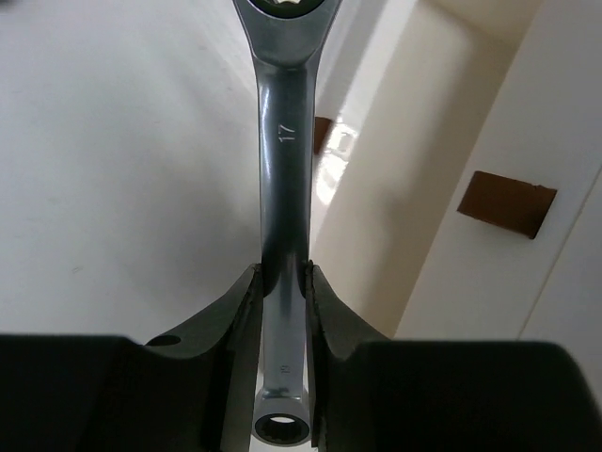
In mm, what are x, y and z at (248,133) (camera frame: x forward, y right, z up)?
(246, -35, 66)

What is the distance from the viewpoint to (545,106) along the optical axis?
15.3cm

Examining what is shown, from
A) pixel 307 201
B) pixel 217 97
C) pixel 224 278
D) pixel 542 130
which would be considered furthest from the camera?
pixel 224 278

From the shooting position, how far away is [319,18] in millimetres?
92

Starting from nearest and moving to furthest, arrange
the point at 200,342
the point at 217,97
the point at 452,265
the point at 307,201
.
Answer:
the point at 200,342 → the point at 307,201 → the point at 452,265 → the point at 217,97

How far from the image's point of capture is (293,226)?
0.125m

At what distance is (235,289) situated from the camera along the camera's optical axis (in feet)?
0.374

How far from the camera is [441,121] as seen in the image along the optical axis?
0.870 feet

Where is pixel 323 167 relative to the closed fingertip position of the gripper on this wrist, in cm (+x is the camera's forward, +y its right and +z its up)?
(3.5, 1.7, 4.9)

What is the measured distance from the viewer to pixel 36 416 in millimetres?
30

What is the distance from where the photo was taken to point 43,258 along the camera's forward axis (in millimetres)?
243

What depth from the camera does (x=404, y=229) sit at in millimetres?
280

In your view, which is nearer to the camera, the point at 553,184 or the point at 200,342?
the point at 200,342

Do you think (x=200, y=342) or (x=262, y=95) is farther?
(x=262, y=95)

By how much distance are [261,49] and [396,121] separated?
184 mm

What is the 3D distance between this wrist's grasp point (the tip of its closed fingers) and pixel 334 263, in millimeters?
132

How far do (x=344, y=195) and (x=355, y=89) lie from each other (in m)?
0.098

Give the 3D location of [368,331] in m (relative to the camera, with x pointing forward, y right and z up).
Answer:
(0.082, 0.015, -0.022)

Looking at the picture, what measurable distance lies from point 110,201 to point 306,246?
0.561ft

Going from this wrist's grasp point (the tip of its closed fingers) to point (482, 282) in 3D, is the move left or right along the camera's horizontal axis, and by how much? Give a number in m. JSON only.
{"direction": "right", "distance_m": 0.085}

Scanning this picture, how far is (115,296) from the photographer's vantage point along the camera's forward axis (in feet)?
0.842

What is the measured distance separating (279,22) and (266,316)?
103 millimetres

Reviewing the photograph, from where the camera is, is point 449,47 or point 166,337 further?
point 449,47

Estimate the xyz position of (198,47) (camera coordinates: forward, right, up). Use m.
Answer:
(0.230, -0.065, 0.115)

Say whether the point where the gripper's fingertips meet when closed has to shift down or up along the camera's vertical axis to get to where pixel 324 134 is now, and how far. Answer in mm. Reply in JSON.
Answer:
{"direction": "up", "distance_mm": 68}

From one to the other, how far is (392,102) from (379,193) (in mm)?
64

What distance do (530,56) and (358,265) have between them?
0.166 metres
